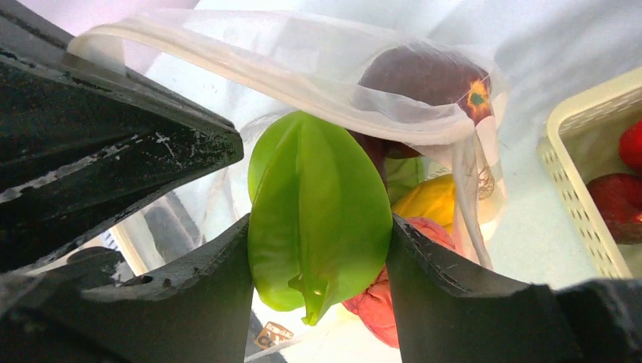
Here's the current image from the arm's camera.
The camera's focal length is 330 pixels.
> Still short of the basket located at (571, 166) after the jaws advance 0.85 inches straight ahead?
yep
> what's the side-to-side gap from the fingers to the basket
6.1 inches right.
